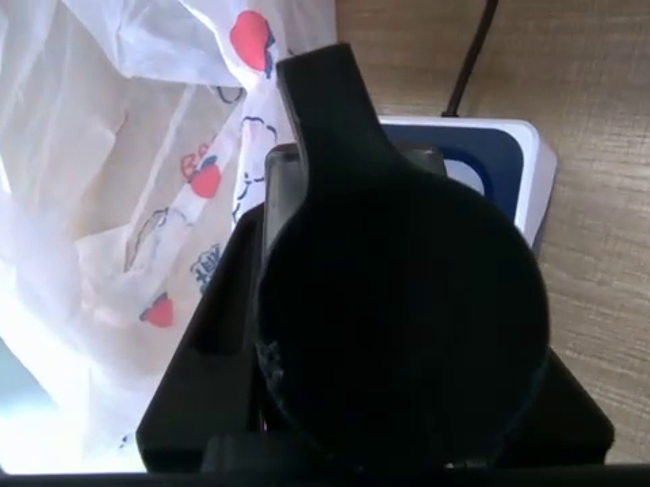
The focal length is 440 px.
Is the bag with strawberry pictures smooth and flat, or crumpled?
Crumpled.
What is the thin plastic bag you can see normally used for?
It is normally used for carrying or holding things.
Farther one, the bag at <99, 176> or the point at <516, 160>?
The more distant is the bag.
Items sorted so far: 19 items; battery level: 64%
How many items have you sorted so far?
I have sorted 19 items so far.
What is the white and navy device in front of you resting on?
The white and navy device is resting on a wood-grain surface.
